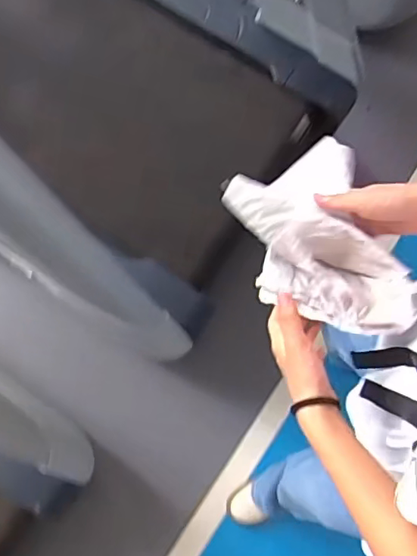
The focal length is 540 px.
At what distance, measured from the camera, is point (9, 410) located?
100.8 centimetres

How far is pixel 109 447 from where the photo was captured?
1345 millimetres

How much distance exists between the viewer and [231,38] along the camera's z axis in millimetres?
1363

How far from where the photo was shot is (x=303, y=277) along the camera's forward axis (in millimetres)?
651

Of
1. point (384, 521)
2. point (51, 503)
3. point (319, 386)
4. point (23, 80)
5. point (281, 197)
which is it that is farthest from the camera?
point (23, 80)

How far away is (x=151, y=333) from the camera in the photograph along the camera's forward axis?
3.772ft

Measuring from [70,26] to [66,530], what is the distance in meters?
1.230

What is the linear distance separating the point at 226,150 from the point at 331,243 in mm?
850

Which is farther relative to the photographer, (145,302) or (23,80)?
(23,80)

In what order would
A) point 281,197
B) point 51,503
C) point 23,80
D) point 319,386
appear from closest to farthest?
point 319,386
point 281,197
point 51,503
point 23,80

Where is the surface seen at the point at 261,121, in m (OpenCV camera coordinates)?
(0.125, -0.376, 1.374)

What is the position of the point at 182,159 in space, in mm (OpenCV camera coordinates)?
(-70, -301, 1444)

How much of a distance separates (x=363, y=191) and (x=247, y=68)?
33.76 inches

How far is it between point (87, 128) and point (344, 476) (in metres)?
1.140

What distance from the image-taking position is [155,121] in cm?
139.8

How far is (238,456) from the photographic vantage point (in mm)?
1412

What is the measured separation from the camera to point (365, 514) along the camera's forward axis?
0.470 m

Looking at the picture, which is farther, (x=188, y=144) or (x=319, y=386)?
(x=188, y=144)

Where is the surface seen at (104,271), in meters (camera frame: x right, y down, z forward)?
(-0.193, -0.010, 0.995)

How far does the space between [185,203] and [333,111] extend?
43.0cm

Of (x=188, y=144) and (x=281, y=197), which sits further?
(x=188, y=144)

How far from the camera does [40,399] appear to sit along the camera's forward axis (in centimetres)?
127.9

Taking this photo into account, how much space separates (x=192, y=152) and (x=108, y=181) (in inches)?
9.24
